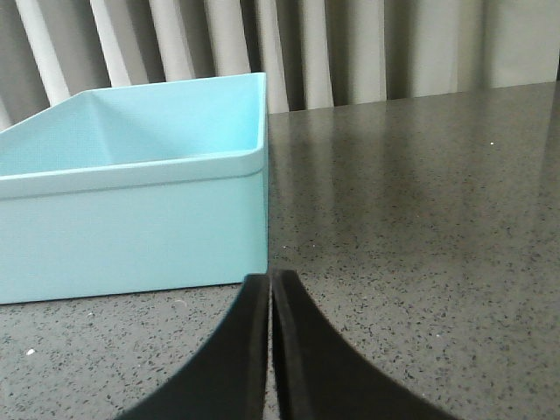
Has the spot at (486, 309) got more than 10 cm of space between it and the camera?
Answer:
Yes.
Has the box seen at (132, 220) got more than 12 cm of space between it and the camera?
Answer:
Yes.
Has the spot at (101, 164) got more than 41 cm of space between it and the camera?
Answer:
Yes.
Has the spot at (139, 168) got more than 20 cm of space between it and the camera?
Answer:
Yes.
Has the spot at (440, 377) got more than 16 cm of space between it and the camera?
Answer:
Yes.
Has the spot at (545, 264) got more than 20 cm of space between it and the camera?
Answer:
Yes.
